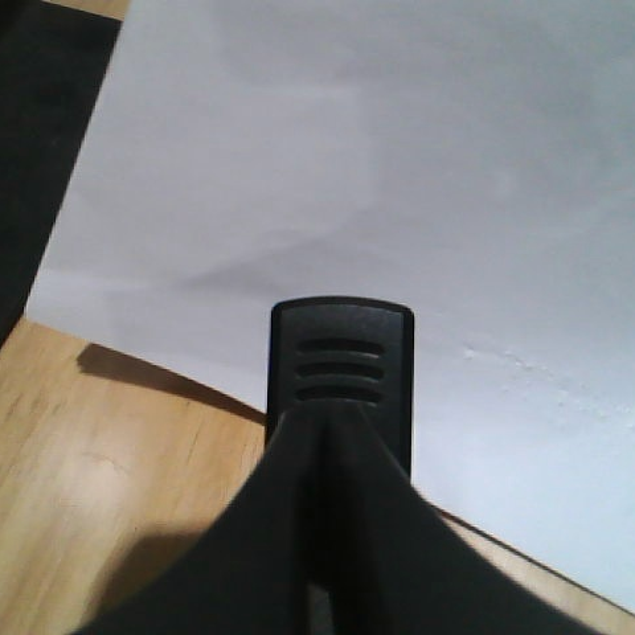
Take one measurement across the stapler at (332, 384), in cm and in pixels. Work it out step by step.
True size ≈ 2.9 cm
Edges: (268, 382), (412, 387)
Size in pixels = √((412 − 268)² + (387 − 382)²) = 144 px
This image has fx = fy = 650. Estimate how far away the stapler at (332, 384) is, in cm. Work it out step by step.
Depth = focal length × true size ÷ size in pixels = 650 × 2.9 ÷ 144 = 13.1 cm
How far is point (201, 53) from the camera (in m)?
0.248
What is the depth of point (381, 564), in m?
0.070
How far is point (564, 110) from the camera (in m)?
0.282
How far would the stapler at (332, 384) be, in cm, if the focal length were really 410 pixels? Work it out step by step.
Depth = focal length × true size ÷ size in pixels = 410 × 2.9 ÷ 144 = 8.3 cm
